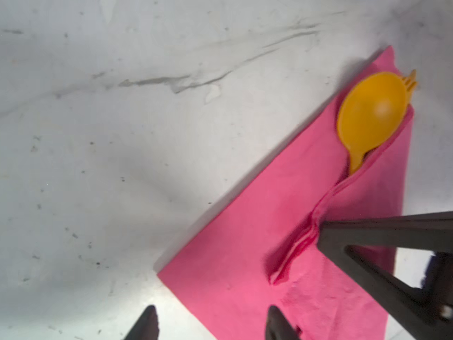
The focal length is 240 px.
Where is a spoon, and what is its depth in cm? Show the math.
Location: (375, 104)
Edge pixels: (350, 91), (393, 132)
Apparent size = √((393 - 350)² + (132 - 91)²) = 59 px
Physical size ≈ 3.7 cm
Distance = focal length · physical size / apparent size = 240 · 3.7 / 59 = 15.1 cm
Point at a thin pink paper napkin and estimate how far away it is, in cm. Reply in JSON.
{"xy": [251, 263], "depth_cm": 13.8}
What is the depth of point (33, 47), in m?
0.092
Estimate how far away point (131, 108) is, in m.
0.108
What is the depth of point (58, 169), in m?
0.100
